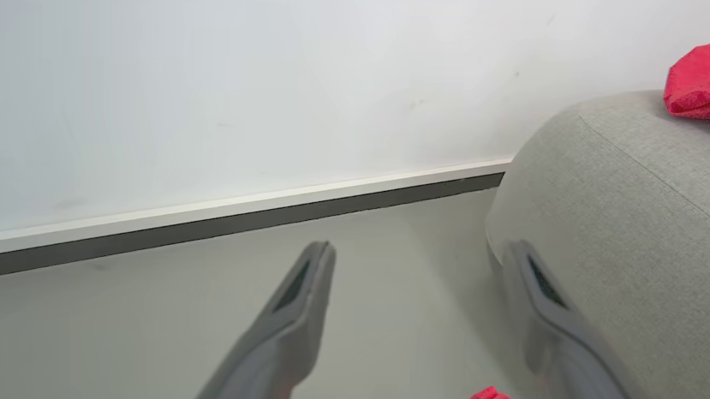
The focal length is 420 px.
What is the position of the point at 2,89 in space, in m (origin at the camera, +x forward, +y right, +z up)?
(0.486, -0.376, 0.118)

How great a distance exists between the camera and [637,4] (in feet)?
2.301

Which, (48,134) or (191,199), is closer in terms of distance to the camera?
(48,134)

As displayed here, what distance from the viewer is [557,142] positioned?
471 mm

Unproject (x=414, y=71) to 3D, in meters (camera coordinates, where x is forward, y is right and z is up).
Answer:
(0.645, 0.092, 0.197)

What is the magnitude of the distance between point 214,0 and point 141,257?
1.268 ft

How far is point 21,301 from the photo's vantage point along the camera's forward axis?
23.10 inches

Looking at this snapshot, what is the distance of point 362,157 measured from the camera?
2.360ft

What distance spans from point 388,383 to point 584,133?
1.292 ft

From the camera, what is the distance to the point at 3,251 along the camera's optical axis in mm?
587

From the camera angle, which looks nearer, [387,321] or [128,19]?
[128,19]

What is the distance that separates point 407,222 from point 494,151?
0.237m

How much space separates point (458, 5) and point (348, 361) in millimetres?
526

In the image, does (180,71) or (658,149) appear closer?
(658,149)

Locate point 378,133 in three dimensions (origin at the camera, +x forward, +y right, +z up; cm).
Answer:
(69.7, 4.2, 11.0)

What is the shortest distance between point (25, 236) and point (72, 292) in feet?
0.303

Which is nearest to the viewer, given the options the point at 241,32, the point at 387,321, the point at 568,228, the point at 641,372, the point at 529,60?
the point at 641,372

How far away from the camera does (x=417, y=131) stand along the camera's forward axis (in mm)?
722

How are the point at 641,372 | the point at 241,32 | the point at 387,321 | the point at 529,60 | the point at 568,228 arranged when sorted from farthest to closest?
1. the point at 529,60
2. the point at 387,321
3. the point at 241,32
4. the point at 568,228
5. the point at 641,372

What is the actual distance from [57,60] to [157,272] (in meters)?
0.303

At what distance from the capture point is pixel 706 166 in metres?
0.361

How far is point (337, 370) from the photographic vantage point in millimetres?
545

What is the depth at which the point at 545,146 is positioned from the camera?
0.484 metres
